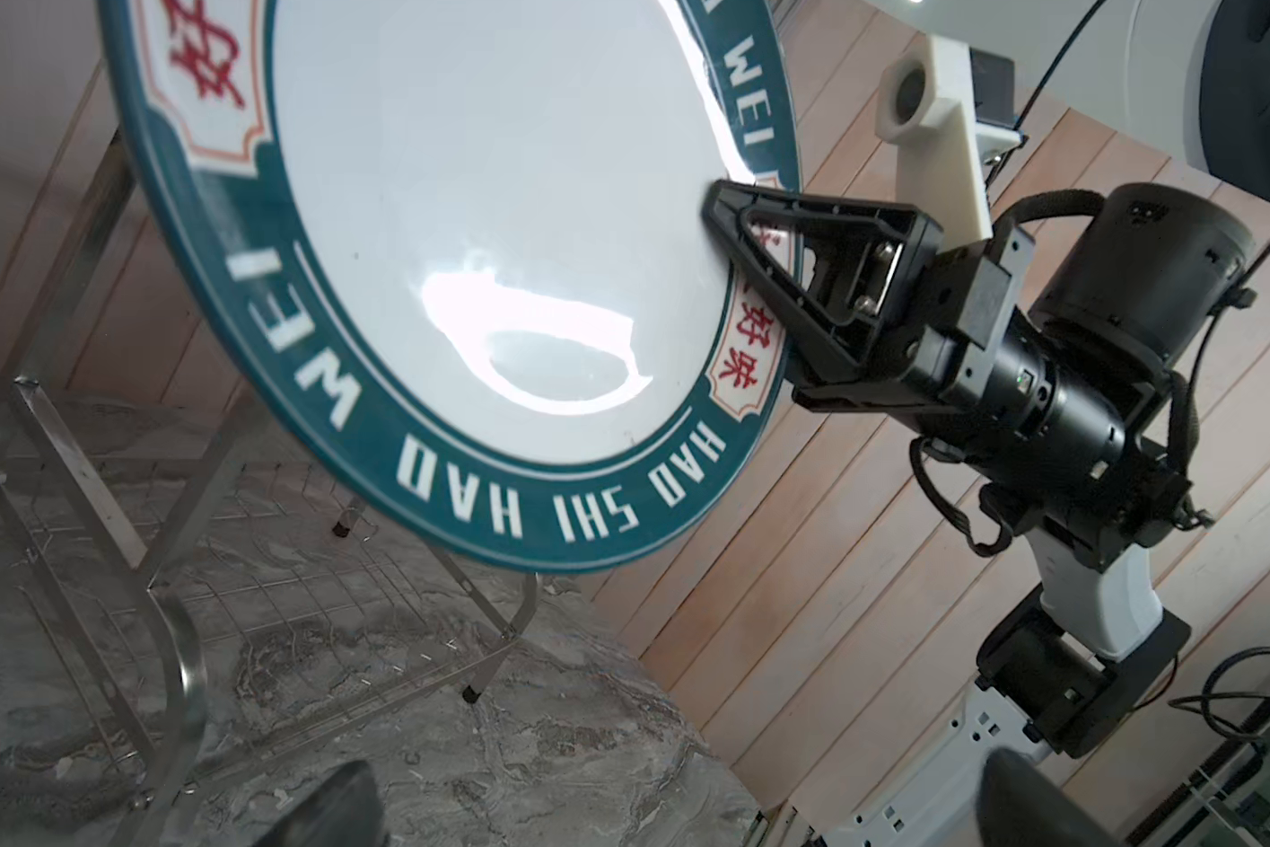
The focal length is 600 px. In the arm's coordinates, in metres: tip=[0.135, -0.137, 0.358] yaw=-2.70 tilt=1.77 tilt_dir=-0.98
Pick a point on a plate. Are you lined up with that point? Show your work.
Plate: at (468, 165)
Going straight down, the gripper lands: below the image
Error right in the image ≈ -0.100 m
Error up in the image ≈ 0.083 m
Image right, in the arm's axes = (cos(yaw), sin(yaw)) = (cos(-2.70), sin(-2.70)) = (-0.904, -0.427)
Image up, in the arm's axes = (-sin(yaw), cos(yaw)) = (0.427, -0.904)
Move = error right × image right + error up × image up = -0.100 × (-0.904, -0.427) + 0.083 × (0.427, -0.904) = (0.126, -0.032) m
Goal = tip + move = (0.135, -0.137) + (0.126, -0.032) = (0.261, -0.169) m
Length of the move = √(0.126² + (-0.032)²) = 0.130 m
Lined up (within 0.02 m)? 0.130 ≥ 0.02, so no
